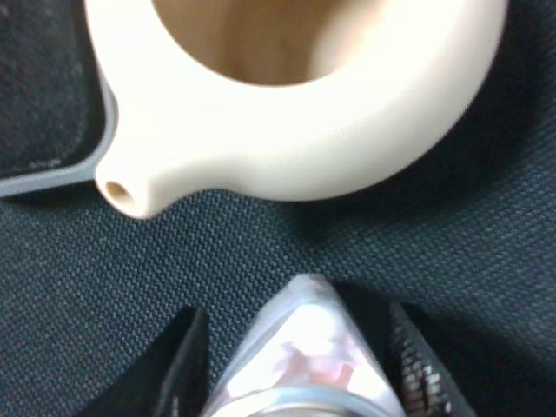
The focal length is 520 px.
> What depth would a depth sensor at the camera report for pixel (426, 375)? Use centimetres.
~8.9 centimetres.
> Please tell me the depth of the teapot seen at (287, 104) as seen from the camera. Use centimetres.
~9.4 centimetres.
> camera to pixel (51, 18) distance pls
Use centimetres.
~13.1 centimetres.
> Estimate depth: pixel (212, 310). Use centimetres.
~15.5 centimetres.
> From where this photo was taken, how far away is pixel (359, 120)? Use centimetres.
~9.7 centimetres.
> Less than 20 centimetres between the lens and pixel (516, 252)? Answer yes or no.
Yes.
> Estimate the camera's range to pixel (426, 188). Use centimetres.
~14.7 centimetres.
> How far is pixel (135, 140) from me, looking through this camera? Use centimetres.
~9.8 centimetres.
